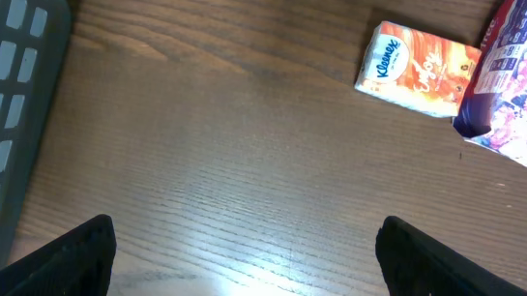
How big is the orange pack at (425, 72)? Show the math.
Actual span ≈ 7.5 cm
Edges: (365, 54), (466, 85)
Span in the image = √((466 - 365)² + (85 - 54)²) = 106 px
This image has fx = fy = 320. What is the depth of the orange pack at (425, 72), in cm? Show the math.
Distance from the camera = focal length · actual span / span in the image = 320 · 7.5 / 106 = 22.6 cm
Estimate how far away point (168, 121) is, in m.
0.28
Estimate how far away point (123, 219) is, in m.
0.28
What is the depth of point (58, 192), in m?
0.29
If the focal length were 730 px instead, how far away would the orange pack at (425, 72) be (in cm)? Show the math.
Distance from the camera = focal length · actual span / span in the image = 730 · 7.5 / 106 = 51.7 cm
